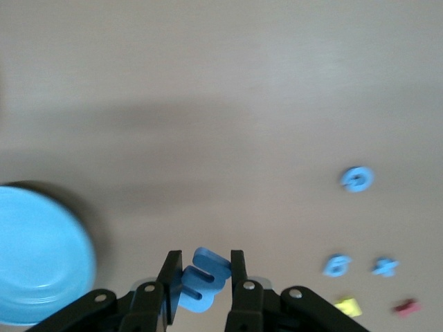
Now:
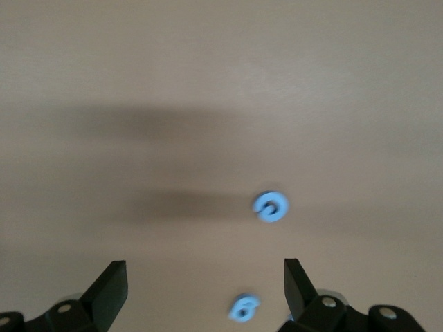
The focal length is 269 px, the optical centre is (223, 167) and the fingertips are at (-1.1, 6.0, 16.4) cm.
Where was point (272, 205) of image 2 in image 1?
[359, 178]
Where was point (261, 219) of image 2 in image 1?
[348, 190]
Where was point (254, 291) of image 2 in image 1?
[344, 251]
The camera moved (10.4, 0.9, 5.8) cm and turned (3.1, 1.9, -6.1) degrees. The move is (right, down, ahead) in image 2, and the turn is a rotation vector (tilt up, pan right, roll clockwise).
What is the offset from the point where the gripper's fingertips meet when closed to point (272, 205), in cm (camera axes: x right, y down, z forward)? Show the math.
Match in image 1: (359, 178)
Lens distortion: small
With the camera's turn undone = (359, 178) rotated by (-3.1, -1.9, 6.1) degrees = (346, 206)
Shift in x = 346 - 272 = 74 px
Pixels from centre = 346 - 223 = 123 px
Depth = (focal length × move right - pixels from centre × move ahead) / shift = (269 × 10.4 - 123 × 5.8) / 74 = (2797.6 - 713.4) / 74 = 2084.2 / 74 = 28.2 cm
Right of the camera = (x - centre x) × depth / focal length = (272 - 223) × 28.2 / 269 = 5.1 cm
Down from the camera = (y - centre y) × depth / focal length = (205 - 167) × 28.2 / 269 = 4.0 cm
From the fingertips = (right, down, depth) - fingertips = (5.1, 4.0, 28.2) - (-1.1, 6.0, 16.4) = (6.2, -2.0, 11.8) cm
Would the fingertips close on that exact spot? no
